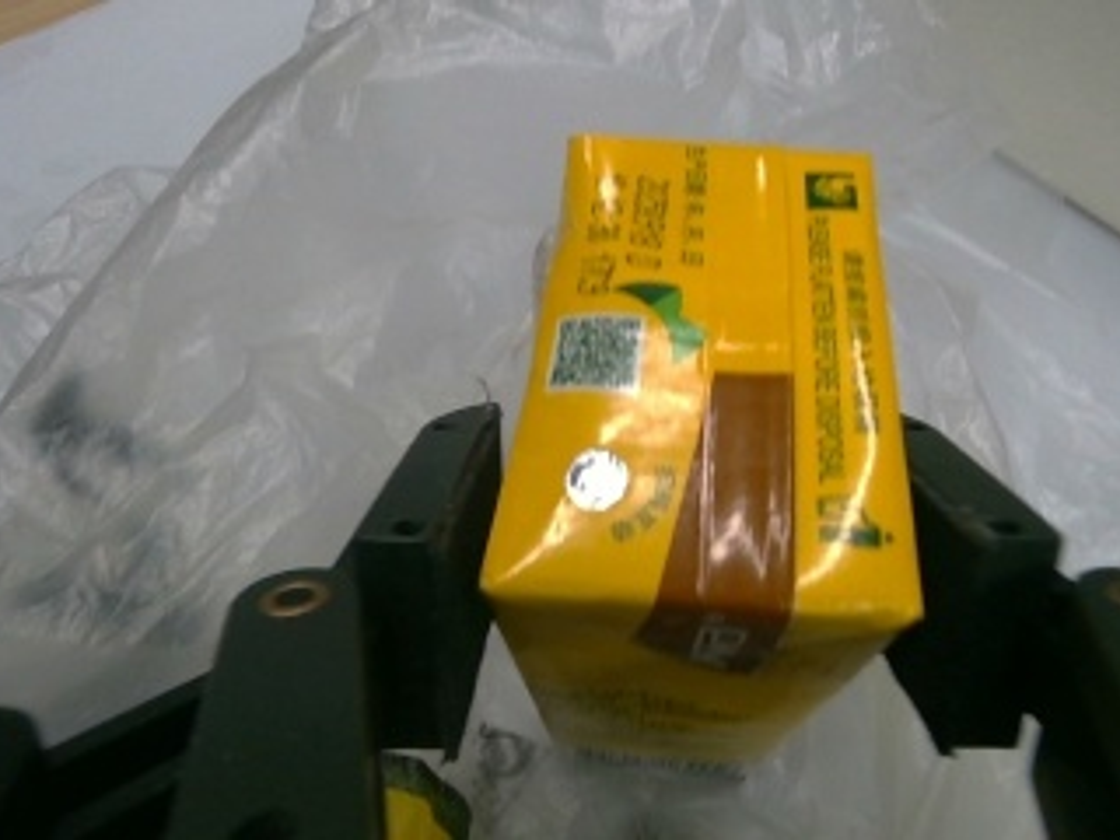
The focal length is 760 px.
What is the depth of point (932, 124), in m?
0.254
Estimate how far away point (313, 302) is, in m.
0.211
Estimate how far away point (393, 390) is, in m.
0.200
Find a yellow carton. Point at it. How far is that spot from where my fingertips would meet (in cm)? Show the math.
Where the fingertips would meet: pixel (657, 470), depth ≈ 11.4 cm
Yellow carton: pixel (708, 421), depth ≈ 7.1 cm
Forward = object depth - fingertip depth = 7.1 - 11.4 = -4.3 cm
Right of the fingertips ≈ 0.1 cm
Down from the fingertips ≈ -0.7 cm
Straight-line distance = sqrt(forward^2 + right^2 + down^2) = sqrt((-4.3)^2 + 0.1^2 + (-0.7)^2) = 4.4 cm
